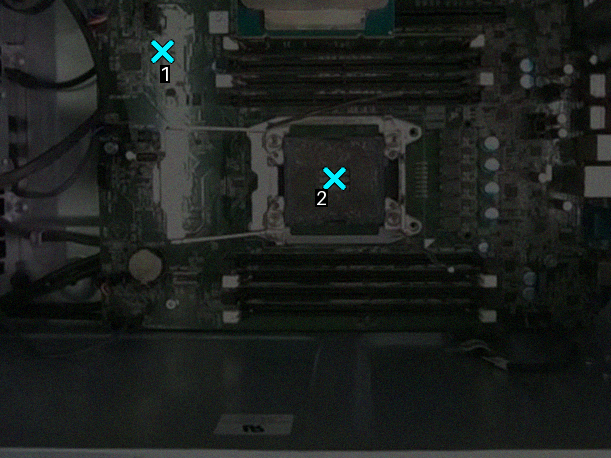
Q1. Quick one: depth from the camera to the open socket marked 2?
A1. Roughly 12.4 inches.

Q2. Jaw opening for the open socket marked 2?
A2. Around 3.4 inches across.

